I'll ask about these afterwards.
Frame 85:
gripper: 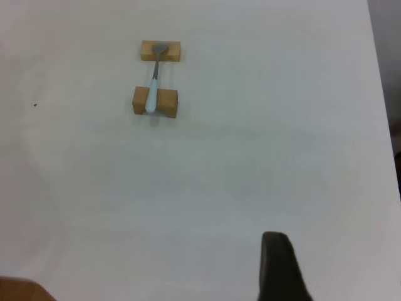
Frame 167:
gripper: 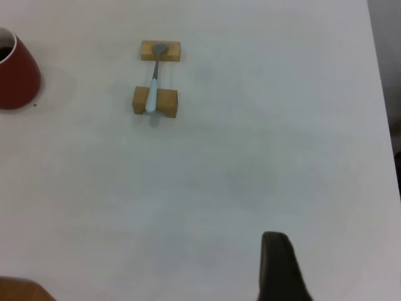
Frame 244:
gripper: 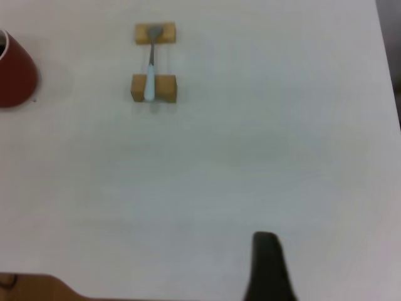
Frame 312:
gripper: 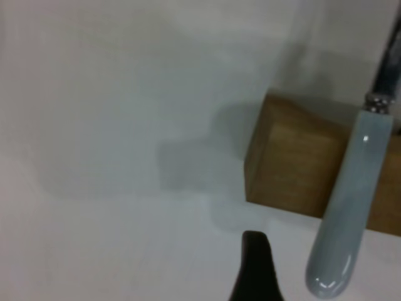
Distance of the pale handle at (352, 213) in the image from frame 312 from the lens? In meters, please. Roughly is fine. 0.11 m.
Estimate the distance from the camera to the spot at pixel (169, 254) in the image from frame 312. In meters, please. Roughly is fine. 0.19 m.
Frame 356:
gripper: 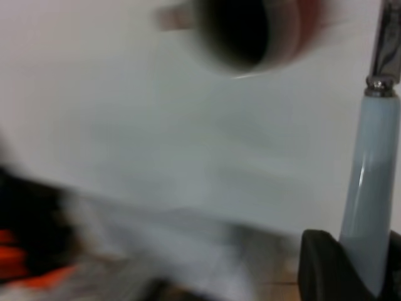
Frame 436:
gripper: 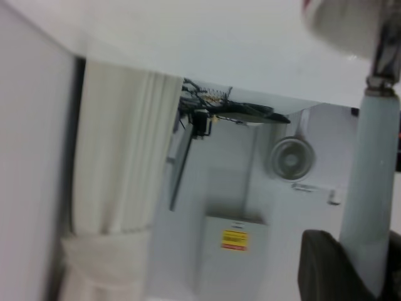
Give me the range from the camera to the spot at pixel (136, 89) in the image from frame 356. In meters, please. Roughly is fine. 0.48 m.
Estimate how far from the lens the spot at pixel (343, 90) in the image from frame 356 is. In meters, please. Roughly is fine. 0.33 m.
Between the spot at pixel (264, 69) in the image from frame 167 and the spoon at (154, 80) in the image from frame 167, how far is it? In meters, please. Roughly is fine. 0.17 m.
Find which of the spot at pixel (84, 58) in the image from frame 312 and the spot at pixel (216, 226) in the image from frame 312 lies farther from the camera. The spot at pixel (216, 226) in the image from frame 312.
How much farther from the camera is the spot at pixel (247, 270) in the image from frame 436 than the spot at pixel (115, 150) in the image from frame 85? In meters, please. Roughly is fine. 2.70 m.
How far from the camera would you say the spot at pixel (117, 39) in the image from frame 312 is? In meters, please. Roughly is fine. 0.14 m.
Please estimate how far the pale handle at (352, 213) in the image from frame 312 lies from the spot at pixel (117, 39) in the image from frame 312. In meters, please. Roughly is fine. 0.10 m.
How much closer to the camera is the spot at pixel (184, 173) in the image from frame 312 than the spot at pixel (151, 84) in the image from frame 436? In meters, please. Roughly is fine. 0.57 m.
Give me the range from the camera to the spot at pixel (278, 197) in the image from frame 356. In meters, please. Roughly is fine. 0.44 m.
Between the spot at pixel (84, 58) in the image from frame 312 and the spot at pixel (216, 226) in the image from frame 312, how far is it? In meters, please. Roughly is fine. 0.09 m.
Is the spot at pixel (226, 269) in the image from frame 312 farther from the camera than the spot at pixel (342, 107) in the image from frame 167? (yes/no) No.
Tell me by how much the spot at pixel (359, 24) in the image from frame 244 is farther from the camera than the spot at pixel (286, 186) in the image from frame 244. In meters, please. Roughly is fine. 0.09 m.
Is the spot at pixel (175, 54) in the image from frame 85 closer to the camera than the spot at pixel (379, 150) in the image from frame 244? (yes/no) No.
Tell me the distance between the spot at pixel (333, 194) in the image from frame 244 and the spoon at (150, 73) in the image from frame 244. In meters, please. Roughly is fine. 0.28 m.
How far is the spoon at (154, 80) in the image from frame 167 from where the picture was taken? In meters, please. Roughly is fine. 0.52 m.
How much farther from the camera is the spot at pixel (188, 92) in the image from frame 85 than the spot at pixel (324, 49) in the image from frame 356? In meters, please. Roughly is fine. 0.23 m.
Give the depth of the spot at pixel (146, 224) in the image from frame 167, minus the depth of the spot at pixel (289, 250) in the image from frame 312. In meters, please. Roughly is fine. 0.28 m.
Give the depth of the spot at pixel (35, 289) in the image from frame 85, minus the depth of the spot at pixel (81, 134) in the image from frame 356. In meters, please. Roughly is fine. -0.21 m.
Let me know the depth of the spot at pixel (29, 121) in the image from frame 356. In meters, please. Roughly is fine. 0.68 m.
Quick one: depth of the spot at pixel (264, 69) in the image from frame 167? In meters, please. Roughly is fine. 0.58 m.
